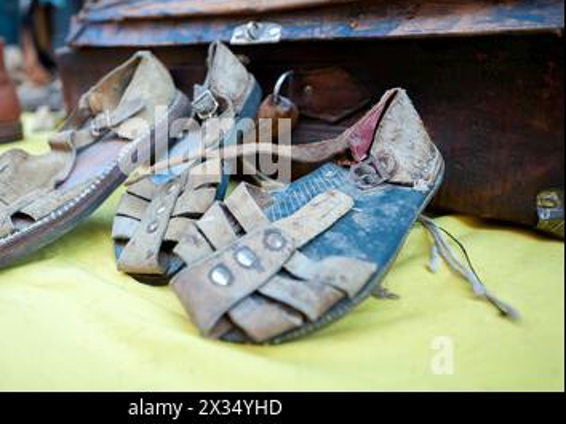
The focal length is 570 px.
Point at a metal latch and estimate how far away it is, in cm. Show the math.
Location: (256, 34)
Endpoints: (232, 36), (280, 31)
Apparent span = √((280 − 232)² + (36 − 31)²) = 48 px
Actual span ≈ 4.1 cm
Depth = focal length × actual span ÷ apparent span = 570 × 4.1 ÷ 48 = 48.7 cm
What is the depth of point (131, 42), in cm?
58.2
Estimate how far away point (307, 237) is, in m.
0.32
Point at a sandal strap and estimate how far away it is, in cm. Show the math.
Location: (296, 151)
Endpoints: (133, 176), (373, 132)
Apparent span = √((373 − 133)² + (176 − 132)²) = 244 px
Actual span ≈ 16.6 cm
Depth = focal length × actual span ÷ apparent span = 570 × 16.6 ÷ 244 = 38.8 cm
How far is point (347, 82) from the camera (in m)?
0.45
